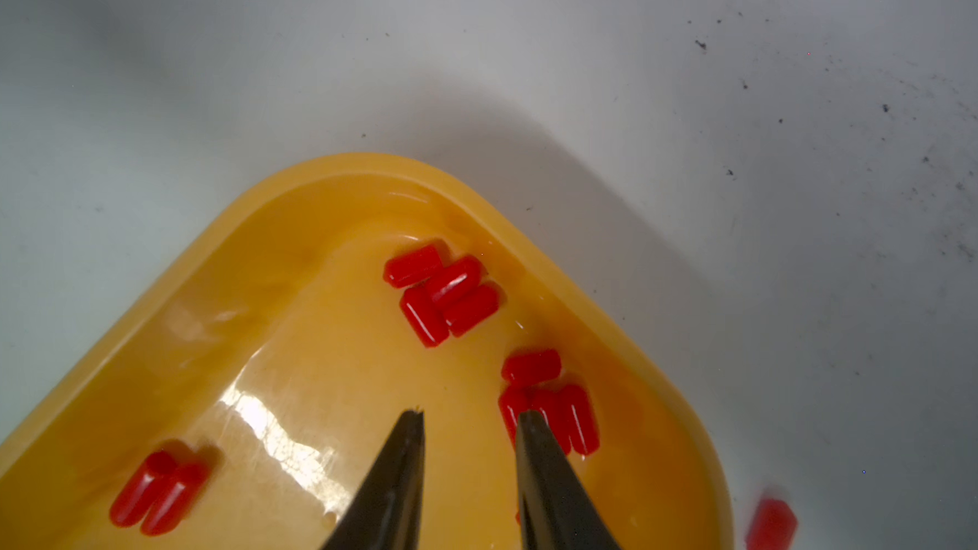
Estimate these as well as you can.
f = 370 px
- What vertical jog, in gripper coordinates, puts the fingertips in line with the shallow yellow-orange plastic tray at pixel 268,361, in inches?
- 1.0 in down.
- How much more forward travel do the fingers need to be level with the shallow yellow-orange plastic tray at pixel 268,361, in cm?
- Approx. 4.7 cm.
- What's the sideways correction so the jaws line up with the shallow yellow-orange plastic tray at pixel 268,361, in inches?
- 3.1 in to the left.
